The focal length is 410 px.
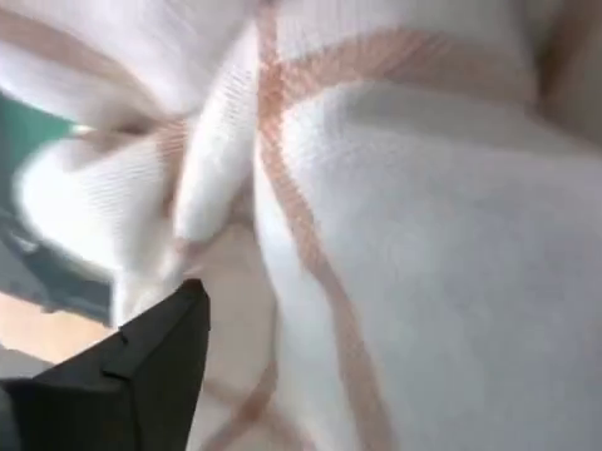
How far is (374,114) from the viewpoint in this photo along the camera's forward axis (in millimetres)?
106

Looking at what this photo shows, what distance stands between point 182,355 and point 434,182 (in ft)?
0.24

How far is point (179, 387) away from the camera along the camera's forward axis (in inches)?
3.02

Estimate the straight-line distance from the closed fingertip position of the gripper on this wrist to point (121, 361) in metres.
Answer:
0.06

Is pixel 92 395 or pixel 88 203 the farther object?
pixel 88 203

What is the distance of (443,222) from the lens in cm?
10.3

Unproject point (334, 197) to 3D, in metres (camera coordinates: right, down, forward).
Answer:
(0.008, -0.007, 0.105)

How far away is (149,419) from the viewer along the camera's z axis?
2.47 inches

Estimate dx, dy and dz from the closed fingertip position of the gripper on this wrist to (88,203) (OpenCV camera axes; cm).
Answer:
(-7.4, -2.8, 2.3)

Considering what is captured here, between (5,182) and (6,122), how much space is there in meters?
0.04

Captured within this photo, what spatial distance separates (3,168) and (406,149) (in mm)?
256

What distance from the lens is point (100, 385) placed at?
0.177 ft

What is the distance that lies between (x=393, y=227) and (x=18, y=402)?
8.6 centimetres

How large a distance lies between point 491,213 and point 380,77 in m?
0.04

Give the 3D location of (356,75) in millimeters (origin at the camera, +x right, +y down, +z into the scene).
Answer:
(14, -39, 107)

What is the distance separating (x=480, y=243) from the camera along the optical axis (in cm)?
10.2

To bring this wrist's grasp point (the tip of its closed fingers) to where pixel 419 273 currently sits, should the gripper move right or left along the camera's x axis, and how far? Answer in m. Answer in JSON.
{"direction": "right", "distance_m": 0.028}

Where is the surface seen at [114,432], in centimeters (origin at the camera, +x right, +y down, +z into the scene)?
(-2.5, 2.7, 5.1)

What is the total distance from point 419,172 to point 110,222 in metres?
0.10

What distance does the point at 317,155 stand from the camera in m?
0.10

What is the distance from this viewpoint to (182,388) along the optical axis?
0.255 ft

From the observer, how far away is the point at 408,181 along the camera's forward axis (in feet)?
0.34
